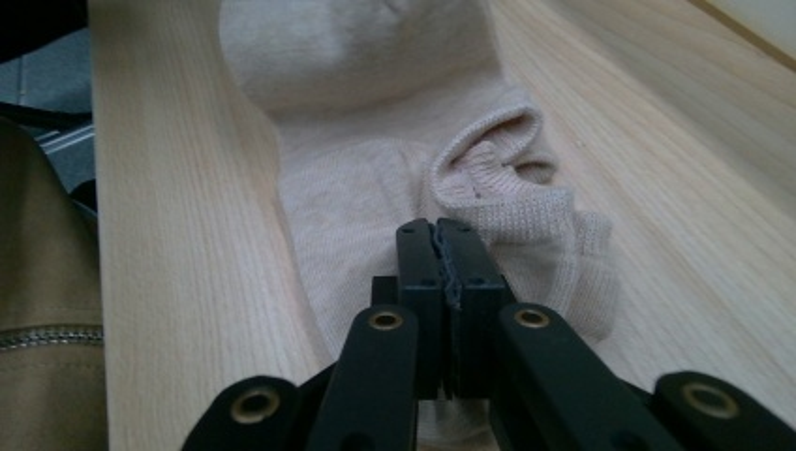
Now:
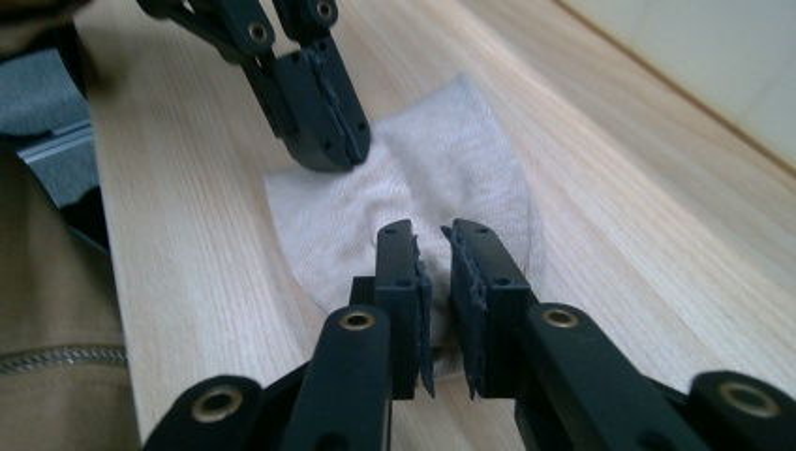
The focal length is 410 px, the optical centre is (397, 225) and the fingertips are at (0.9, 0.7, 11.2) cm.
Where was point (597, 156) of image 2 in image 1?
[661, 139]
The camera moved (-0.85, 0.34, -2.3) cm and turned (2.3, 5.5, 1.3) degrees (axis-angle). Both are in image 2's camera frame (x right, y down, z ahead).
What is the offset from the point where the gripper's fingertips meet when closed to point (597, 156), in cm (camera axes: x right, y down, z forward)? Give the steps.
Match in image 1: (661, 139)
Lens distortion: small
Without the rotation = (661, 139) rotated by (-2.3, -5.5, -1.3) degrees = (605, 155)
Parallax in x = 605 − 597 = 8 px, too small to triangulate
Depth ≈ 15.9 cm
Right of the camera = (x − centre x) × depth ÷ focal length = (597 − 397) × 15.9 ÷ 410 = 7.8 cm
Down from the camera = (y − centre y) × depth ÷ focal length = (156 − 225) × 15.9 ÷ 410 = -2.7 cm
From the fingertips = (right, down, depth) − fingertips = (7.8, -2.7, 15.9) − (0.9, 0.7, 11.2) = (6.9, -3.4, 4.7) cm
Would closing now pinch that exact spot? no
